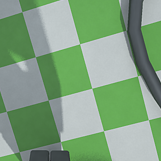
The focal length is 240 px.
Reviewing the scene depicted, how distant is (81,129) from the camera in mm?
129

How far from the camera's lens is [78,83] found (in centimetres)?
12.6

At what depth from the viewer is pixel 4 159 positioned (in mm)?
130

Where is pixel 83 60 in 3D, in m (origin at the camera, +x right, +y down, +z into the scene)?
(0.001, -0.010, 0.124)

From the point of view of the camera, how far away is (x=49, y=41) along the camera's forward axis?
0.401ft

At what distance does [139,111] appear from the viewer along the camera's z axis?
0.421ft

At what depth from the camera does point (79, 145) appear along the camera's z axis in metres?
0.13

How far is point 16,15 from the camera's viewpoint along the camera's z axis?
0.12 m

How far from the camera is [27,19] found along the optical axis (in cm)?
12.1

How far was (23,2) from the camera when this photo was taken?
119 millimetres

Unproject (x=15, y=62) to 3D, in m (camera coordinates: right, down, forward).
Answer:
(-0.034, -0.009, 0.123)
